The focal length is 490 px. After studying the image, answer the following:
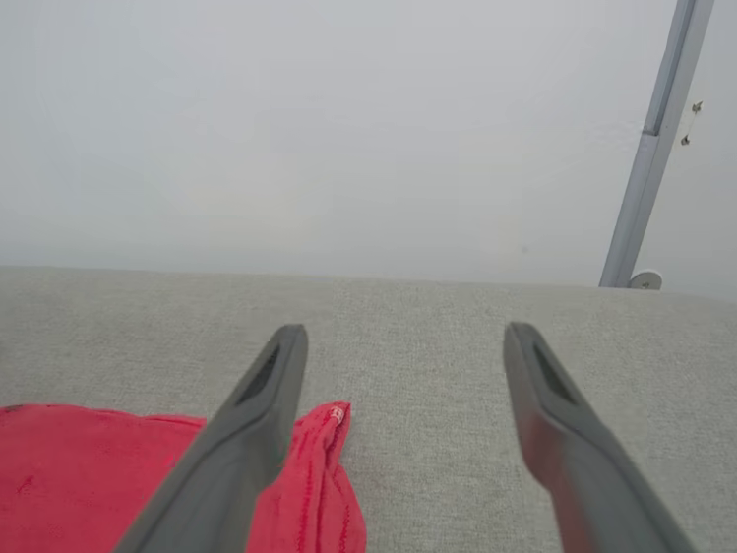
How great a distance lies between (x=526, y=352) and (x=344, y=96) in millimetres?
467

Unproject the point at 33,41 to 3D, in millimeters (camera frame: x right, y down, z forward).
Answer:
(-342, -240, 490)

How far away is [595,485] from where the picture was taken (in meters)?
0.067

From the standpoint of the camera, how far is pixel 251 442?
85 millimetres

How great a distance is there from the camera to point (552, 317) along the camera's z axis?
0.385 meters

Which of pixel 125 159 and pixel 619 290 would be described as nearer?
pixel 619 290

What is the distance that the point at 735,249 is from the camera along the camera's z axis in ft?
1.927

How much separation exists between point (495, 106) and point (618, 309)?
24.6 centimetres

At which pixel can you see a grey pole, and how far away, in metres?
(665, 96), 0.493 metres

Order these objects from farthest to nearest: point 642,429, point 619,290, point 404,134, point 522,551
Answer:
point 404,134, point 619,290, point 642,429, point 522,551

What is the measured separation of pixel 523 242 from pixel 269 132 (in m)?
0.325

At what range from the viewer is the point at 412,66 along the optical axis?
0.487m

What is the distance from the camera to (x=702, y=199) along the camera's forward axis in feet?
1.820

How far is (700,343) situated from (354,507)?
0.292m

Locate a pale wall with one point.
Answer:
(159, 96)

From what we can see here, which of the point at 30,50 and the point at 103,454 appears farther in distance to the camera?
the point at 30,50

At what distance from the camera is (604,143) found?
0.518 metres

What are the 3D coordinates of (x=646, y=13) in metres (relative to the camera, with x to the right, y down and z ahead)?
(0.276, -0.261, 0.449)

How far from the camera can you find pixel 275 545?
22.1 centimetres
